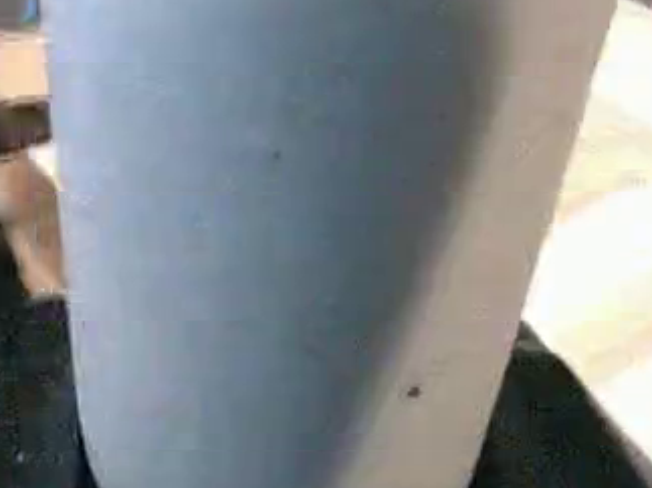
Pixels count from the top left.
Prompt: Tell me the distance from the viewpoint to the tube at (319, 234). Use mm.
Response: 51mm

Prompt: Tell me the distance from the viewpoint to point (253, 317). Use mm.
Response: 54mm

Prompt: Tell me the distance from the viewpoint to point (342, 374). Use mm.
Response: 57mm

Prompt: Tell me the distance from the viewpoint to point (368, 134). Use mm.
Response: 49mm

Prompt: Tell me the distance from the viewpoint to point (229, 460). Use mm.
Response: 60mm

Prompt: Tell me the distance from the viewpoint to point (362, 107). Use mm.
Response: 48mm

